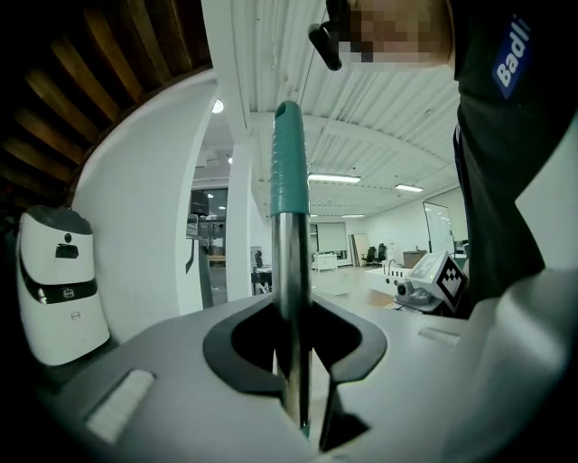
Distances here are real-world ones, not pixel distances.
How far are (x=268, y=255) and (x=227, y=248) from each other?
16.771 feet

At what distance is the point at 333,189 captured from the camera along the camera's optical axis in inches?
142.43

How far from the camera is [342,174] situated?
3.020 metres

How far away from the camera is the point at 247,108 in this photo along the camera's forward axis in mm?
1142

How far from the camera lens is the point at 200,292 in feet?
3.465

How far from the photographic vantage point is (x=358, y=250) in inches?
229.58

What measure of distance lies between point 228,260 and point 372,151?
2.962 metres

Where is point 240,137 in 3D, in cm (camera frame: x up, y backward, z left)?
(115.4, -152.1, 65.4)

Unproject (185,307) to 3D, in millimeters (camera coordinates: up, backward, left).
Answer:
(-450, -581, 590)

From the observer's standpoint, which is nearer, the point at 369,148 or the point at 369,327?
the point at 369,327

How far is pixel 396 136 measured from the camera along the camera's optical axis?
1.677 meters

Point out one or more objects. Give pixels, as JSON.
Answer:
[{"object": "teal grip", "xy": [289, 158]}]

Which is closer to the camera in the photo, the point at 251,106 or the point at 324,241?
the point at 251,106

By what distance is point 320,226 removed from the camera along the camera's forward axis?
20.286 feet

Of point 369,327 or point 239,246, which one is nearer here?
point 369,327

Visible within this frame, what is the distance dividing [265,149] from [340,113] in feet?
4.296

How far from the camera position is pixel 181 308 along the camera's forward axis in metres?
0.546

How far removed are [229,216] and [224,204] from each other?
19.854ft
